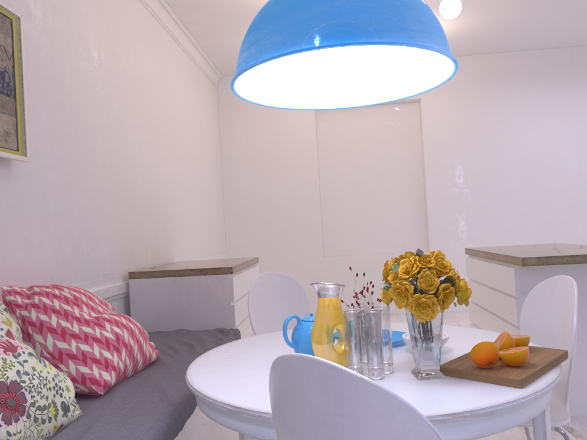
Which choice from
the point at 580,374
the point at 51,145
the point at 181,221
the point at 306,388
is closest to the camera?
the point at 306,388

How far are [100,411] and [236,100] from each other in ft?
16.2

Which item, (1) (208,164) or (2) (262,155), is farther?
(2) (262,155)

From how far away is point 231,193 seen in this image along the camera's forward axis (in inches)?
244

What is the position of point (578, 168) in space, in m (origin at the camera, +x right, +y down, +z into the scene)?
(3.21, -0.58, 5.86)

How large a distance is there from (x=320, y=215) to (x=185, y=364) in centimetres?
398

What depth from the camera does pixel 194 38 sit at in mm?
4978

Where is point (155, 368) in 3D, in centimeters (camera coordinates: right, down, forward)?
(-60, 64, 224)

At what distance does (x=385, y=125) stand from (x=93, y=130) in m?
3.99

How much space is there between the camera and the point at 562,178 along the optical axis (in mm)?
5879

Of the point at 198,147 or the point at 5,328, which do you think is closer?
the point at 5,328

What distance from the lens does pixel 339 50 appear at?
5.05ft

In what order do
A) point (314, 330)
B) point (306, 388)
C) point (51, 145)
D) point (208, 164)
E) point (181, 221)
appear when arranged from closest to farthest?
point (306, 388) < point (314, 330) < point (51, 145) < point (181, 221) < point (208, 164)

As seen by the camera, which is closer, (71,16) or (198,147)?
(71,16)

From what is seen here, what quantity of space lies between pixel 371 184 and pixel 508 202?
1553 millimetres

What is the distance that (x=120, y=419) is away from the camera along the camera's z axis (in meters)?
1.63

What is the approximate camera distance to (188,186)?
4785mm

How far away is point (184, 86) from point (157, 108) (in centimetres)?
89

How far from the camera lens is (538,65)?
5.92m

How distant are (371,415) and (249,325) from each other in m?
2.90

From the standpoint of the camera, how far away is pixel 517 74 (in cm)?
593

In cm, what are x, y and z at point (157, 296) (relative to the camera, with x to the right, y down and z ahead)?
(-83, 47, 318)

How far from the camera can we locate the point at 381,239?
6.18 m
